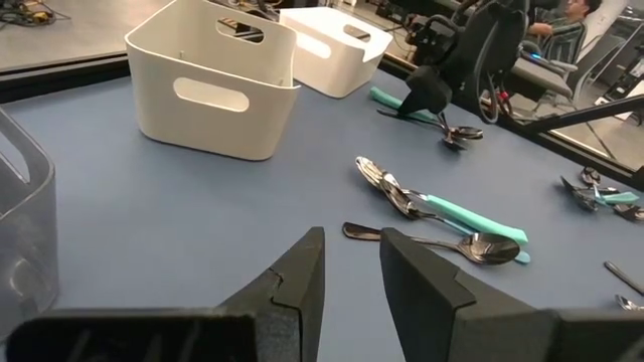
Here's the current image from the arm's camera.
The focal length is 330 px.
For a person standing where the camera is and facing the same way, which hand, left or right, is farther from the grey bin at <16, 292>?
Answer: right
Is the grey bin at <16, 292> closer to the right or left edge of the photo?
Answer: left
